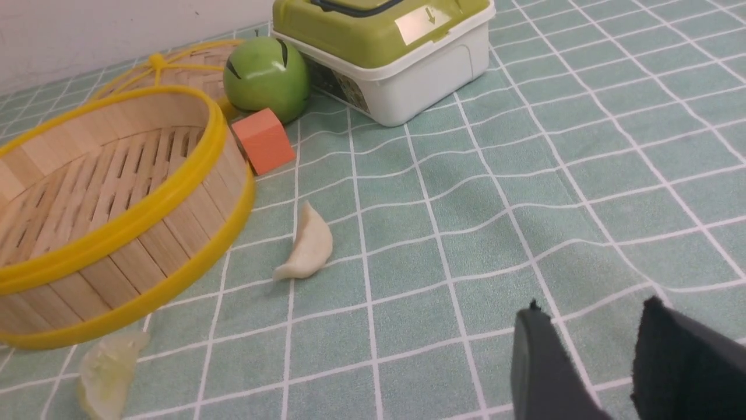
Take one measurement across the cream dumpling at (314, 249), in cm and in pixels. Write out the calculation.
Physical size ≈ 2.4 cm
Edges: (293, 241), (330, 256)
Size in the image = √((330 - 293)² + (256 - 241)²) = 40 px
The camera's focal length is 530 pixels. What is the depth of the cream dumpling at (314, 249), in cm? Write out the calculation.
Depth = focal length × physical size / size in the image = 530 × 2.4 / 40 = 31.8 cm
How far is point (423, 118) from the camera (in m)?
0.441
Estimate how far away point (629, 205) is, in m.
0.309
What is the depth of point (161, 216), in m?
0.326
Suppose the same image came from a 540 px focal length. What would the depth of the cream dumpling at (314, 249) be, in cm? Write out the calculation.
Depth = focal length × physical size / size in the image = 540 × 2.4 / 40 = 32.4 cm
